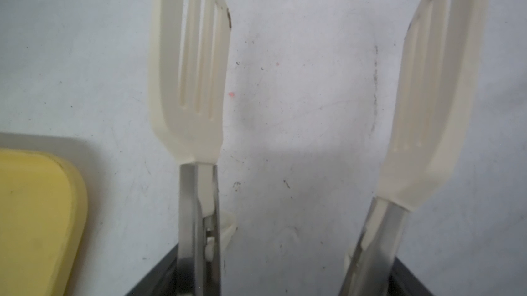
Q1. how do i move the hand so it points straight at the yellow tray at column 36, row 188, left/right and up/down
(in inches)
A1. left: 5.5 inches and up: 0.2 inches

Q2. How far must the jaws travel forward to reach the level of the yellow tray at column 36, row 188 in inches?
A2. about 1.1 inches

